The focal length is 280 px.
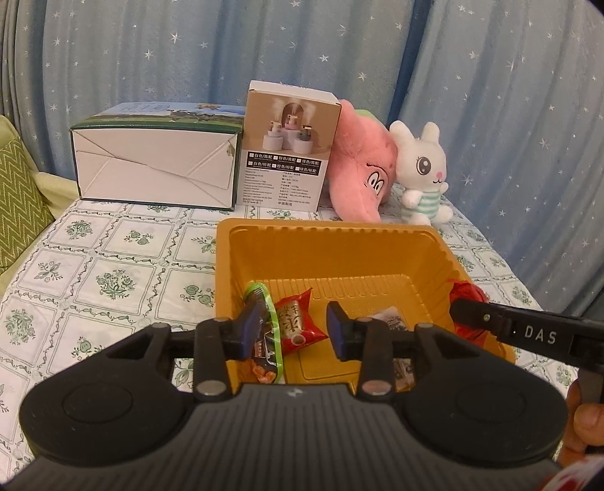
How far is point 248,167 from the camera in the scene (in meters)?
0.407

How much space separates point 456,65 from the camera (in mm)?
470

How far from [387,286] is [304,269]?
11.0cm

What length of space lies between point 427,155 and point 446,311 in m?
0.253

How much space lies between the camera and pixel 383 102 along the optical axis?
54.7 cm

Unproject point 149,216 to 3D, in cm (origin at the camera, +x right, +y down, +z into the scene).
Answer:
(-21.1, -3.2, 37.2)

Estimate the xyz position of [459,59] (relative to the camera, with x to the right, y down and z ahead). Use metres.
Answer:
(0.371, -0.405, 0.460)

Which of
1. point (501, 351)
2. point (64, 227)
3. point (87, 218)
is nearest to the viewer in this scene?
point (501, 351)

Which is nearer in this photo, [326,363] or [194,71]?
[326,363]

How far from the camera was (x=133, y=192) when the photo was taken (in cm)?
37.8

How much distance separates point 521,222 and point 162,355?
0.977 meters

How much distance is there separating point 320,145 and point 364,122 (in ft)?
0.329

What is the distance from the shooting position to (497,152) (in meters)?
0.619

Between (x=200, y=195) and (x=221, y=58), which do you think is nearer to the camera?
(x=200, y=195)

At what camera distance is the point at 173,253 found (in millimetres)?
325

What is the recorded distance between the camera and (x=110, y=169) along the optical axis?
13.83 inches

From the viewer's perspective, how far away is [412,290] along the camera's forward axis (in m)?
0.342

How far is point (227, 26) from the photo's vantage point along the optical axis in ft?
1.841

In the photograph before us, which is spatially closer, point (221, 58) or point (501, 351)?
point (501, 351)

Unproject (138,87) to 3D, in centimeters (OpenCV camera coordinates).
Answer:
(-44.0, -42.6, 62.2)

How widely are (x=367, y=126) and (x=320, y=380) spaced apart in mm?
382

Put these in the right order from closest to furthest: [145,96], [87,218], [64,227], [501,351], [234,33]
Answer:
1. [501,351]
2. [64,227]
3. [87,218]
4. [234,33]
5. [145,96]

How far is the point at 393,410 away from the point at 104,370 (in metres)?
0.073
